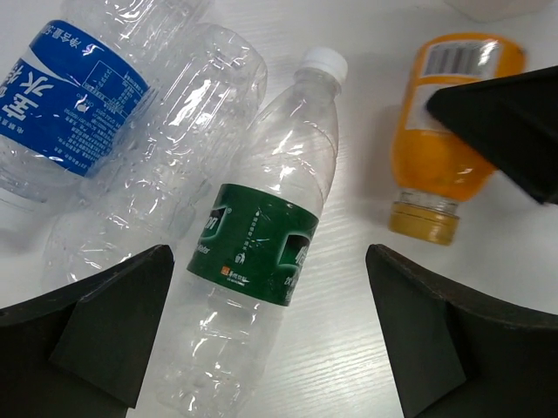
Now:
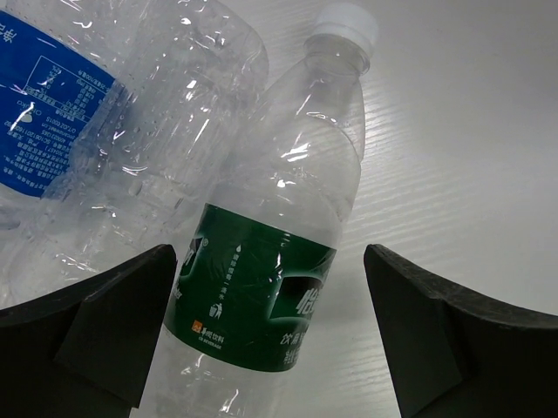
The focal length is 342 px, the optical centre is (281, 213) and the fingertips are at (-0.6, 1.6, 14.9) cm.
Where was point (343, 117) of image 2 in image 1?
[325, 126]
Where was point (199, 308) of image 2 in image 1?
[226, 257]
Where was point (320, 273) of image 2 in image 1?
[310, 235]
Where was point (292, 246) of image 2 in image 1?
[294, 212]
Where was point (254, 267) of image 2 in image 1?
[268, 227]
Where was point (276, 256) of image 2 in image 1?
[283, 219]
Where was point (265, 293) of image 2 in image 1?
[276, 246]
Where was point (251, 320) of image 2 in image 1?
[266, 266]
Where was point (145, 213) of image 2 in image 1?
[179, 188]
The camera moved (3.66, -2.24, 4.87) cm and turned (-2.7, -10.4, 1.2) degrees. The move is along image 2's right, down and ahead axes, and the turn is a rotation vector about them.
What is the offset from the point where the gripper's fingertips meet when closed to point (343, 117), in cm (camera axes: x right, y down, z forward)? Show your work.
In image 1: (325, 126)
Lens distortion: small
Without the rotation = (325, 126) rotated by (2.7, 10.4, -1.2) degrees = (389, 103)
Shift in x = 389 − 343 = 46 px
Pixels from centre = 389 − 281 = 108 px
Depth = (focal length × move right − pixels from centre × move ahead) ÷ shift = (342 × 3.66 − 108 × 4.87) ÷ 46 = (1251.72 − 525.96) ÷ 46 = 725.76 ÷ 46 = 15.8 cm
Right of the camera = (x − centre x) × depth ÷ focal length = (343 − 281) × 15.8 ÷ 342 = 2.9 cm
Down from the camera = (y − centre y) × depth ÷ focal length = (117 − 213) × 15.8 ÷ 342 = -4.4 cm
From the fingertips = (right, down, depth) − fingertips = (2.9, -4.4, 15.8) − (-0.6, 1.6, 14.9) = (3.5, -6.0, 0.9) cm
Would the fingertips close on that exact spot? no
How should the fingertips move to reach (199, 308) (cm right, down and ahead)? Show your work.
In image 1: (226, 257)
Lens distortion: small
Without the rotation = (226, 257) rotated by (2.7, 10.4, -1.2) degrees = (289, 241)
Shift in x = 289 − 199 = 90 px
Pixels from centre = 289 − 281 = 8 px
Depth = (focal length × move right − pixels from centre × move ahead) ÷ shift = (342 × 3.66 − 8 × 4.87) ÷ 90 = (1251.72 − 38.96) ÷ 90 = 1212.76 ÷ 90 = 13.5 cm
Right of the camera = (x − centre x) × depth ÷ focal length = (199 − 281) × 13.5 ÷ 342 = -3.2 cm
Down from the camera = (y − centre y) × depth ÷ focal length = (308 − 213) × 13.5 ÷ 342 = 3.8 cm
From the fingertips = (right, down, depth) − fingertips = (-3.2, 3.8, 13.5) − (-0.6, 1.6, 14.9) = (-2.6, 2.2, -1.4) cm
Would the fingertips close on that exact spot? maybe
